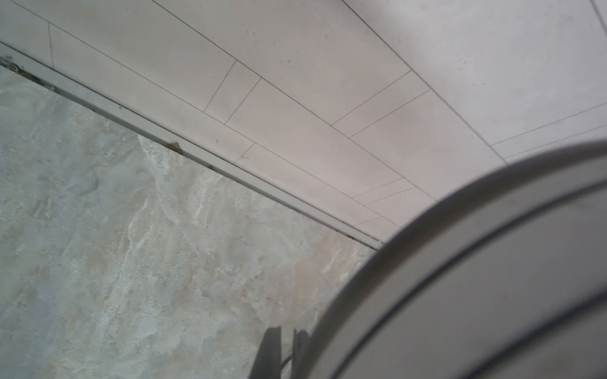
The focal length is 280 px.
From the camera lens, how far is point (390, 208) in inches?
24.13

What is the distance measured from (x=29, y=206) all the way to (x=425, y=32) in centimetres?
48.9

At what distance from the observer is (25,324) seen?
0.961 feet

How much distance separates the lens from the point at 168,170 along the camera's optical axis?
17.20 inches

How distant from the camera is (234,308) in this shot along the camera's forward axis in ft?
1.471

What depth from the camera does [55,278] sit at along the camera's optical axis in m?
0.319

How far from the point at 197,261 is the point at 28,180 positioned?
239 mm

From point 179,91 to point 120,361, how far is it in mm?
347

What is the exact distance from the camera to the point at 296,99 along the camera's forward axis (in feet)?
1.258

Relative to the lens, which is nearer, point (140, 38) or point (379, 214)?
point (140, 38)

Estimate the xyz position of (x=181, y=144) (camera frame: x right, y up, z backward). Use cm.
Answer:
(-21.6, 7.3, -46.9)

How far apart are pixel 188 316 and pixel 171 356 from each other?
4.9 centimetres

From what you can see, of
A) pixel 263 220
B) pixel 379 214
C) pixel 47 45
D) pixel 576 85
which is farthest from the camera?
pixel 379 214

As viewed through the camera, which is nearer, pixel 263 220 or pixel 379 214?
pixel 263 220

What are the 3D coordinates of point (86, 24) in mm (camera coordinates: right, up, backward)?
(-269, 191, -319)

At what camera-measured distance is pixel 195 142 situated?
1.623 feet

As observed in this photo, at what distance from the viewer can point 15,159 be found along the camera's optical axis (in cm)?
32.1
